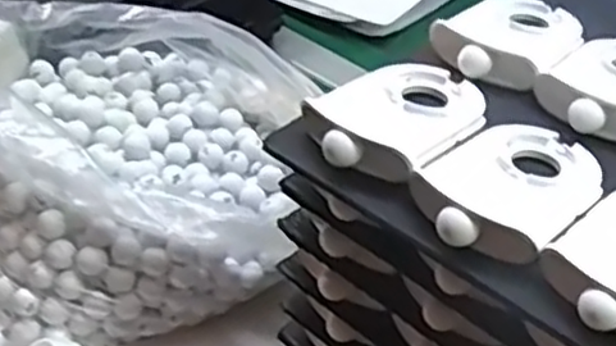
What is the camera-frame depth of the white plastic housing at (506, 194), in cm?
32.9
